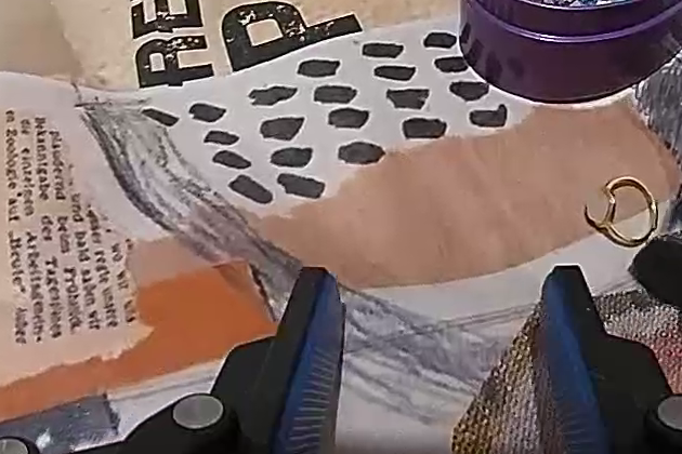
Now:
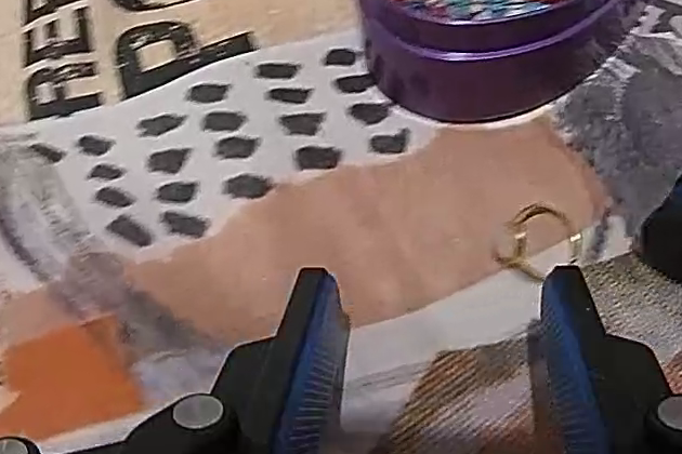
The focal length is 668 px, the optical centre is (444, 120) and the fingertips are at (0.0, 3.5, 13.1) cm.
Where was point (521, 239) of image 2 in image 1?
[612, 205]
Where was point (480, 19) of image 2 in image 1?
[573, 7]
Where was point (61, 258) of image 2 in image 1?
[184, 211]
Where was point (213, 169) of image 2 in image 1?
[327, 136]
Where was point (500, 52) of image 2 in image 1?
[592, 37]
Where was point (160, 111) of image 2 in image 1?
[271, 83]
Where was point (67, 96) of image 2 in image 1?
[178, 66]
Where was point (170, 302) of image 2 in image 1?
[294, 252]
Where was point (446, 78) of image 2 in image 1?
[540, 61]
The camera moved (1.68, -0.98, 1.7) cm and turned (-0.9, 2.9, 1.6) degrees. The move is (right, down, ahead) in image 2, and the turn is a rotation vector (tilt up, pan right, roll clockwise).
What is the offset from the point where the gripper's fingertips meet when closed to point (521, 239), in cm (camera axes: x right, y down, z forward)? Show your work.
Same point in image 1: (612, 205)
Lens distortion: small
With the camera's turn undone = (612, 205) rotated by (0.9, -2.9, -1.6) degrees = (578, 189)
Shift in x = 578 - 521 = 57 px
Pixels from centre = 578 - 444 = 134 px
Depth = (focal length × move right - pixels from centre × move ahead) / shift = (668 × 1.68 - 134 × 1.7) / 57 = (1122.24 - 227.8) / 57 = 894.44 / 57 = 15.7 cm
Right of the camera = (x - centre x) × depth / focal length = (521 - 444) × 15.7 / 668 = 1.8 cm
Down from the camera = (y - centre y) × depth / focal length = (239 - 120) × 15.7 / 668 = 2.8 cm
Offset = (right, down, depth) - fingertips = (1.8, 2.8, 15.7) - (0.0, 3.5, 13.1) = (1.8, -0.7, 2.6) cm
Would closing now pinch that exact spot? no
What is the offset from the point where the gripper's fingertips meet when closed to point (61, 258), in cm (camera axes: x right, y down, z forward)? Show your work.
Same point in image 1: (184, 211)
Lens distortion: too large to triangulate
Depth by eye ≈ 12.8 cm
Right of the camera ≈ -8.5 cm
Down from the camera ≈ 3.1 cm
Offset = (right, down, depth) - fingertips = (-8.5, 3.1, 12.8) - (0.0, 3.5, 13.1) = (-8.5, -0.4, -0.3) cm
Would closing now pinch that exact spot? no
